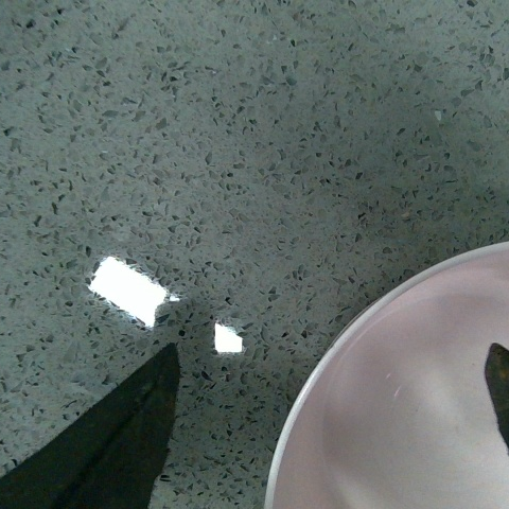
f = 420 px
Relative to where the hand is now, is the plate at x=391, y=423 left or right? Right.
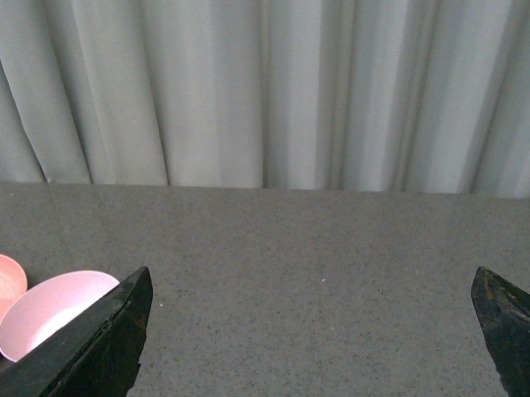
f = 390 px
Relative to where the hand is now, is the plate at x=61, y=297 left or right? Left.
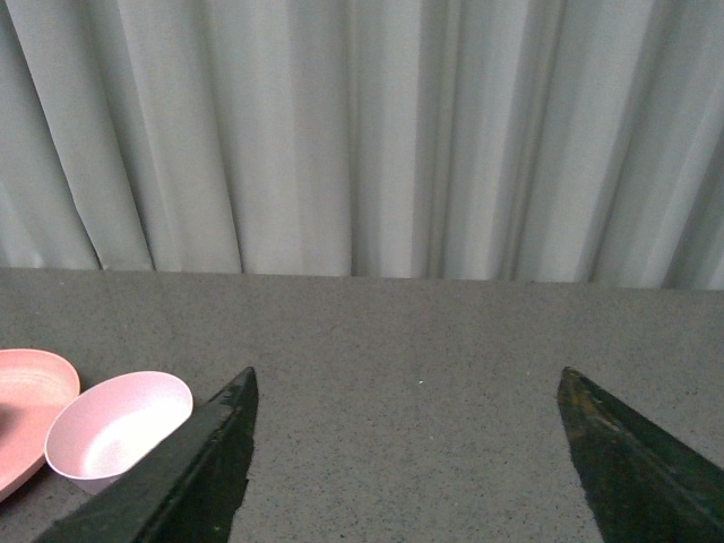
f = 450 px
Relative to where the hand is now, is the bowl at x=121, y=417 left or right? Left.
